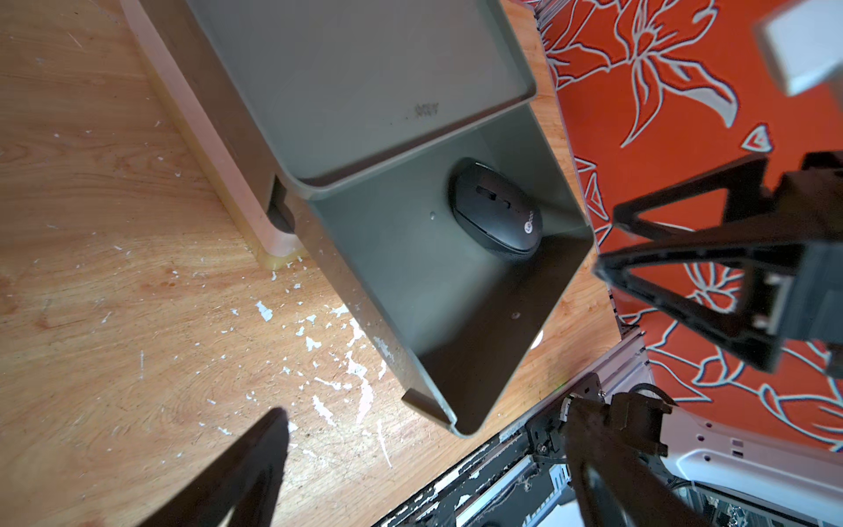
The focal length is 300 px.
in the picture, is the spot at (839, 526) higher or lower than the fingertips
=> lower
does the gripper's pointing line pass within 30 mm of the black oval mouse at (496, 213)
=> no
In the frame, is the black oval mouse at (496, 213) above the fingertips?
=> yes
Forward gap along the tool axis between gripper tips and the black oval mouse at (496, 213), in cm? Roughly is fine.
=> 17
